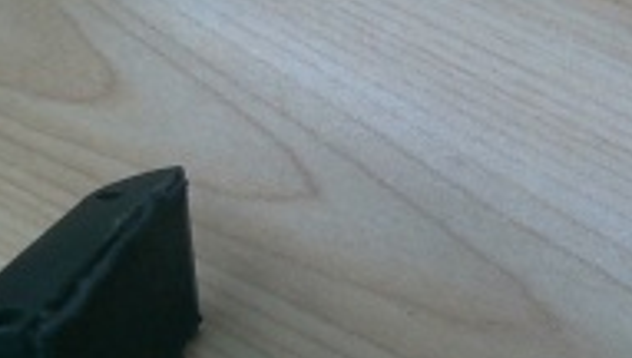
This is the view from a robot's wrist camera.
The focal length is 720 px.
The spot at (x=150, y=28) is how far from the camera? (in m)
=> 0.132 m
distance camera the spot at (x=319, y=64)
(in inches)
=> 4.9 in
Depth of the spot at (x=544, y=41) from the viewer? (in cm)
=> 12.0 cm
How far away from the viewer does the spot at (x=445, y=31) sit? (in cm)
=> 12.3 cm
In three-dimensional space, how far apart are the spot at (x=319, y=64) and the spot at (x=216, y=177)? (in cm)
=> 2.6 cm
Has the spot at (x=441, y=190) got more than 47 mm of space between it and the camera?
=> yes
